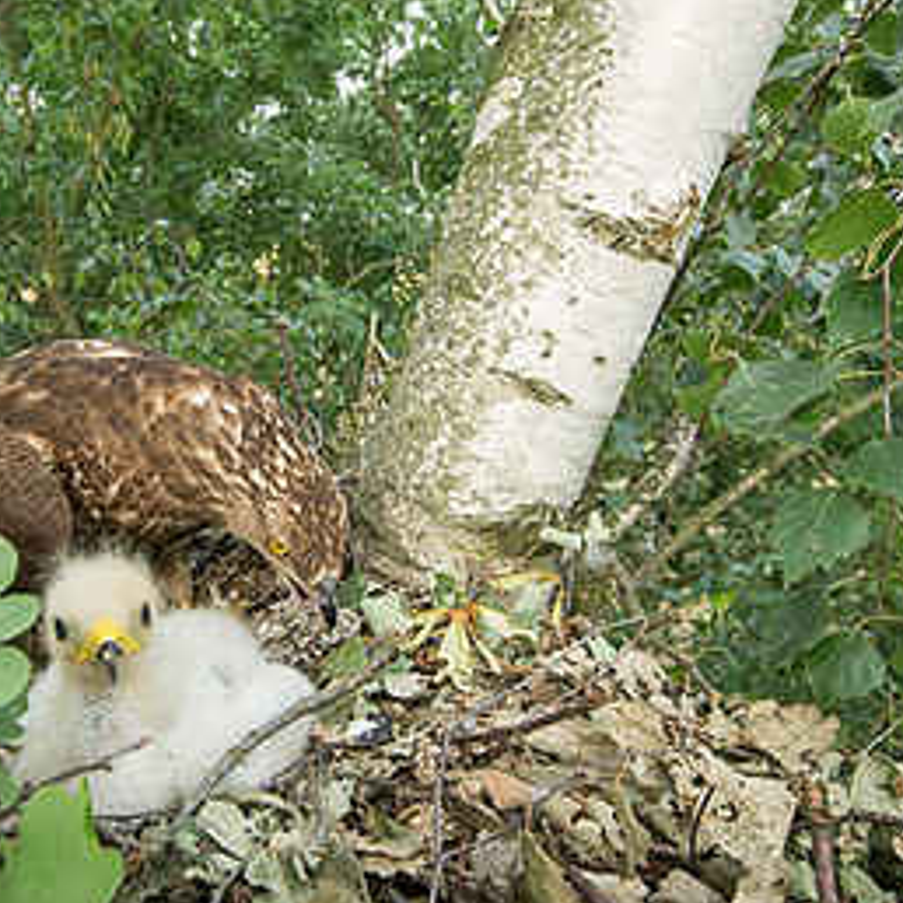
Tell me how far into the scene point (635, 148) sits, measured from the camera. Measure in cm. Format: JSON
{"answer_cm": 72.6}
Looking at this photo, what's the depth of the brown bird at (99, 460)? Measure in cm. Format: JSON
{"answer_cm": 87.5}
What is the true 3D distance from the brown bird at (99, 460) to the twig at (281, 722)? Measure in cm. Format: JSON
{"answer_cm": 38.8}
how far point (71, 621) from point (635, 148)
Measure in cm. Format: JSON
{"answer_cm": 46.0}
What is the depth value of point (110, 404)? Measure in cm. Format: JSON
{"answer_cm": 89.5}
